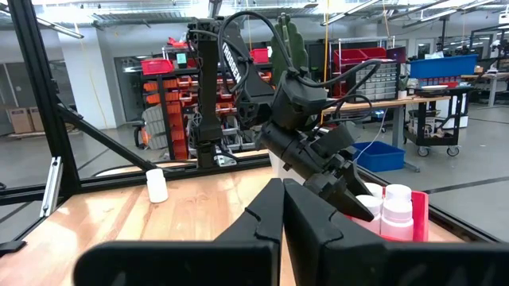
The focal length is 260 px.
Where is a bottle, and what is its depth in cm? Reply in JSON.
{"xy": [396, 223], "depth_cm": 34.2}
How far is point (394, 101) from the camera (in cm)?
256.8
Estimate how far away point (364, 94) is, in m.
2.58
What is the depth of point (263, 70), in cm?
231.4
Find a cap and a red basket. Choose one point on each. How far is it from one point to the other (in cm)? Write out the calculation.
Cap: at (370, 201), depth ≈ 36.7 cm
Red basket: at (156, 66), depth ≈ 251.3 cm
Gap across the image ≈ 141.7 cm
Depth gap = 251.3 - 36.7 = 214.6 cm
Straight-line distance = sqrt(gap across the image^2 + depth gap^2) = sqrt(141.7^2 + 214.6^2) = 257.2 cm
